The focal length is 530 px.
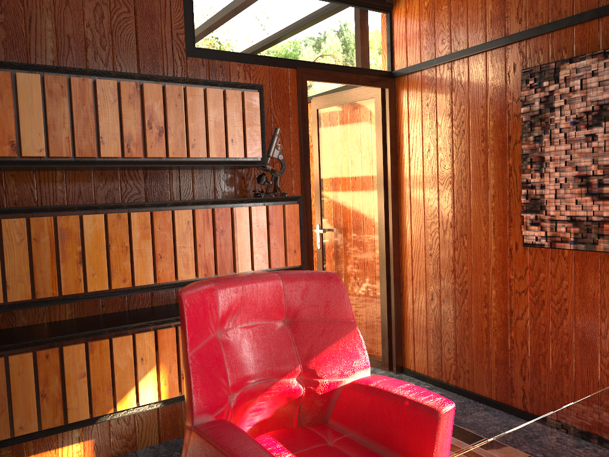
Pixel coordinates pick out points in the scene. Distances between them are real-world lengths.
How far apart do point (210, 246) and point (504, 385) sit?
1.75 metres

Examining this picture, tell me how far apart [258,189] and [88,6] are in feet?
3.87

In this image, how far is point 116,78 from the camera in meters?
2.18

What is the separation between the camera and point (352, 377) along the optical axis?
1669 mm

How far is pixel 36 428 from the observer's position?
203 centimetres

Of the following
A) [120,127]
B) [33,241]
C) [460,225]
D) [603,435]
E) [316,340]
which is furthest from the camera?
[460,225]

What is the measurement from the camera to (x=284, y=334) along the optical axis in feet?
5.68

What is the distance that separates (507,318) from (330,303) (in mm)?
1492

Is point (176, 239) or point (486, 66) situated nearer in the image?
point (176, 239)

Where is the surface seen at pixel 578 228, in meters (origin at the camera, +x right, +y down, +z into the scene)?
(1.24, 0.00, 2.38)

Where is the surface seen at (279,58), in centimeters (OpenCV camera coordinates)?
(-14, -95, 294)

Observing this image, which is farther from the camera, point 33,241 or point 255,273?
point 33,241

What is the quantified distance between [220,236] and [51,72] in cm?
95

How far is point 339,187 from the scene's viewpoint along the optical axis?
3757 millimetres

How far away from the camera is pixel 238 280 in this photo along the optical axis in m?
1.68

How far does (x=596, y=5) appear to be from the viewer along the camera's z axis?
231 centimetres

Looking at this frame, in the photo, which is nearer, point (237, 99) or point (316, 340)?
point (316, 340)

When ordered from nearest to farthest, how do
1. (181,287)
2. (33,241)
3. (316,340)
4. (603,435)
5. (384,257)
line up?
(603,435) → (316,340) → (33,241) → (181,287) → (384,257)

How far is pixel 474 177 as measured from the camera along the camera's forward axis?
2.92 m

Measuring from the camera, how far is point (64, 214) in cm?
209

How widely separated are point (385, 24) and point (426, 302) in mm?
1784

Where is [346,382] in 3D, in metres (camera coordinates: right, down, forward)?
(0.13, 0.49, 1.67)

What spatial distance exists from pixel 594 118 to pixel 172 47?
1.97 metres
